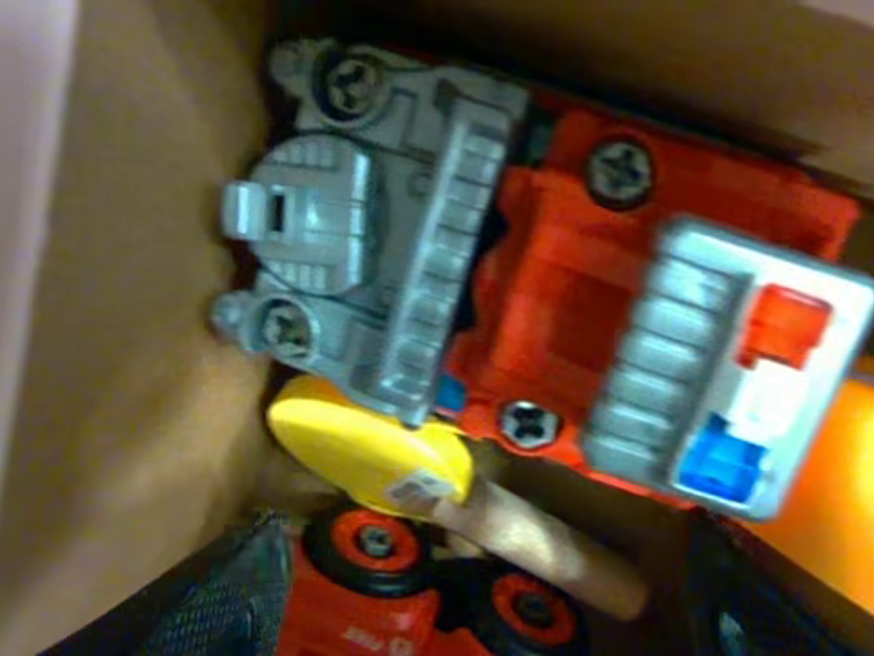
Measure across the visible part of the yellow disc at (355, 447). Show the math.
Physical span ~ 4.9 cm
Opposite edges: (269, 418), (470, 487)
Span in the image = sqrt((470 - 269)**2 + (487 - 418)**2) = 213 px
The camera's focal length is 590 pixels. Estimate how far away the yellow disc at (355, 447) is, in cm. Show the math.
Depth = focal length * physical span / span in the image = 590 * 4.9 / 213 = 13.6 cm
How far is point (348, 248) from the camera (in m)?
0.093
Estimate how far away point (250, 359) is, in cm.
12.8
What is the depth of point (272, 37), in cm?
9.0
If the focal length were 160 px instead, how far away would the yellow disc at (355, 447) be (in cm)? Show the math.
Depth = focal length * physical span / span in the image = 160 * 4.9 / 213 = 3.7 cm
